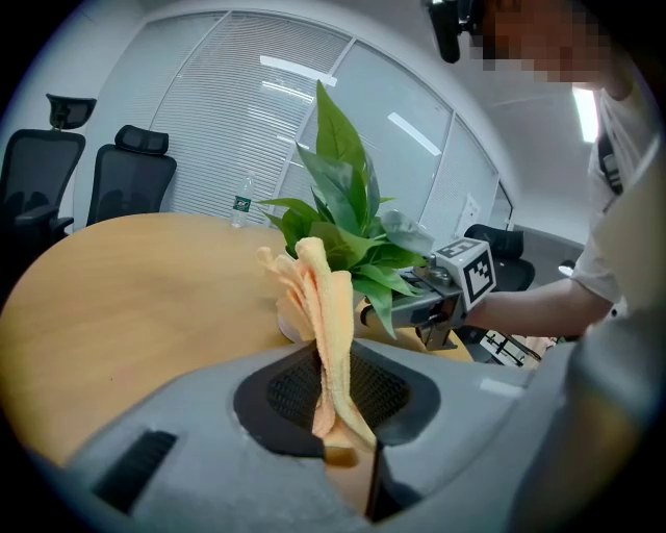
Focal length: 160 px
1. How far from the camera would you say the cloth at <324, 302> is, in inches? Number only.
3.7
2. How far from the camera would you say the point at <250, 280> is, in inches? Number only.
10.3
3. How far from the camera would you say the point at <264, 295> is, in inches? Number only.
9.5
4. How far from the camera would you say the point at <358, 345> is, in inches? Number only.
3.6
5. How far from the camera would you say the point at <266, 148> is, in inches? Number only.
31.1
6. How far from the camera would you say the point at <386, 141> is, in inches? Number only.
37.3
